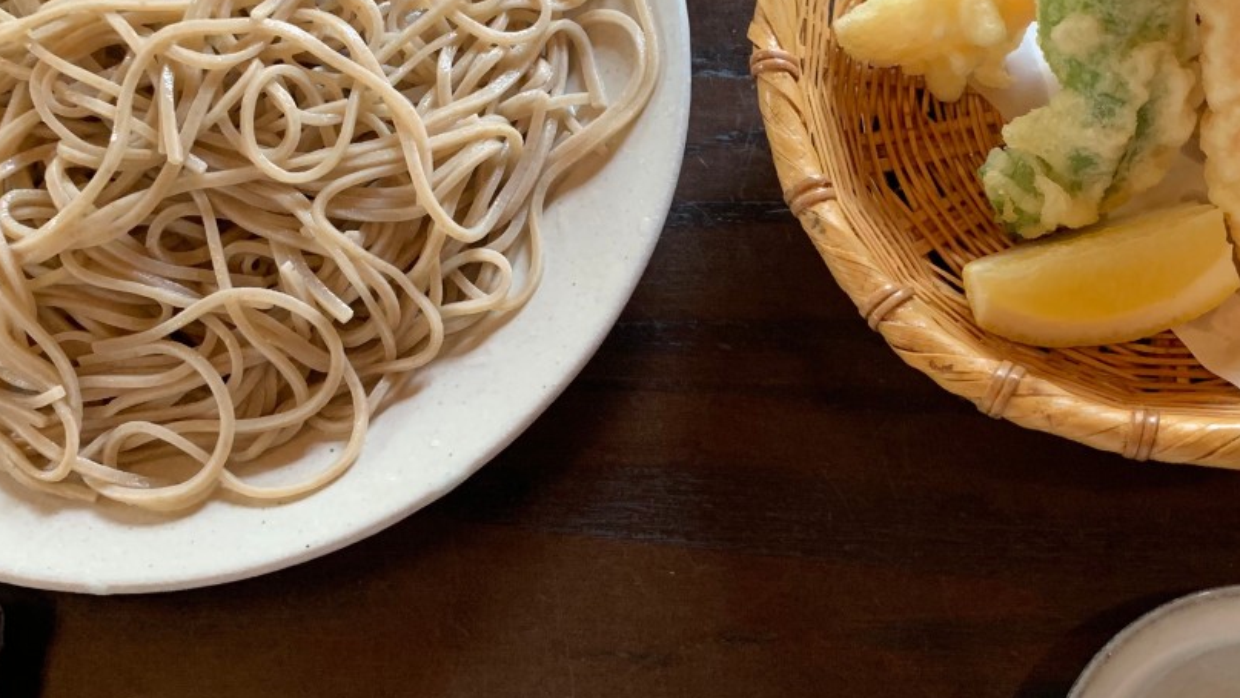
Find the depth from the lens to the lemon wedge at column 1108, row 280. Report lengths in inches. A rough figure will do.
16 in

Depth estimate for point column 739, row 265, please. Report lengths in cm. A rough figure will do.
47 cm

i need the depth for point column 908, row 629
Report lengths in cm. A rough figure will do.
43 cm

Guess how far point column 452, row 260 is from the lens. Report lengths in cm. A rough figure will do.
45 cm

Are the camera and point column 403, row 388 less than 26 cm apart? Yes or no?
no

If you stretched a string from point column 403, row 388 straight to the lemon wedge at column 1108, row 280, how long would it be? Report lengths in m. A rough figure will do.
0.17 m

